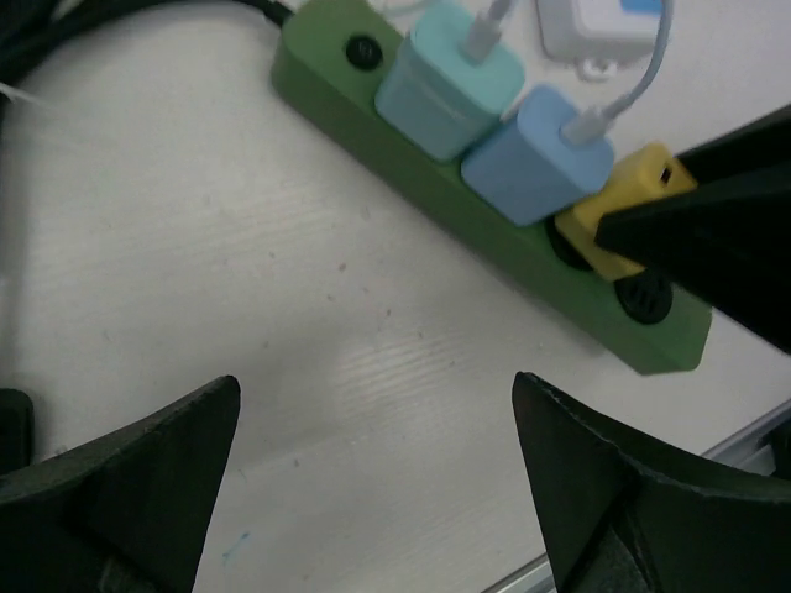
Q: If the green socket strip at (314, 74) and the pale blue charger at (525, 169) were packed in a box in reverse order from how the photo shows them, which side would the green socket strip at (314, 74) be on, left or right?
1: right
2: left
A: 1
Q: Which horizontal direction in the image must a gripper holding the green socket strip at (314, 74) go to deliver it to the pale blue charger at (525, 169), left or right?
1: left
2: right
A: 2
